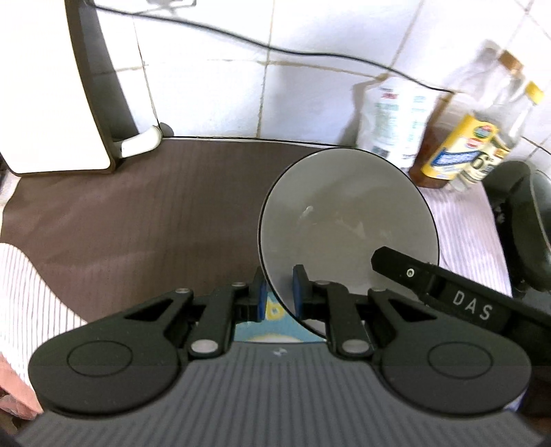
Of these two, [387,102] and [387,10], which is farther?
[387,102]

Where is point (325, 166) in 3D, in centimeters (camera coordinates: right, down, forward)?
(3.3, -3.5, 18.2)

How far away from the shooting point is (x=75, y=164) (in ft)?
0.92

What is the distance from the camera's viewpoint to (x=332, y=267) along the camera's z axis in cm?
19.0

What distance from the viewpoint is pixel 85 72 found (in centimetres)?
18.5

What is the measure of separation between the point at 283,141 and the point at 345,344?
1.119 ft

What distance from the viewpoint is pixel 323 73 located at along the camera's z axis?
0.26 m

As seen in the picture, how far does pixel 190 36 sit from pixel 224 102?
0.322 ft

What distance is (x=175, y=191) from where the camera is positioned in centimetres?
31.1

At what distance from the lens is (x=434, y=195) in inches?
14.49

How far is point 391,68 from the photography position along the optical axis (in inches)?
9.25

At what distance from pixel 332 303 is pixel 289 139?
0.30 meters

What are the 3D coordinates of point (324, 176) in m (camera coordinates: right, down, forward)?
(0.033, -0.029, 0.186)

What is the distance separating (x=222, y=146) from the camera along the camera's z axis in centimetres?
34.7

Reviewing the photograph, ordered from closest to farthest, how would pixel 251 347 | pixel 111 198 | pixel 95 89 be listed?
1. pixel 251 347
2. pixel 95 89
3. pixel 111 198

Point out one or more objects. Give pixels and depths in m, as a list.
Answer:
- bowl (348, 220): 0.200 m
- brown mat (138, 224): 0.289 m

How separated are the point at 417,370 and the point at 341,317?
0.104 feet

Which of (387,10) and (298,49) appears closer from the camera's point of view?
(387,10)
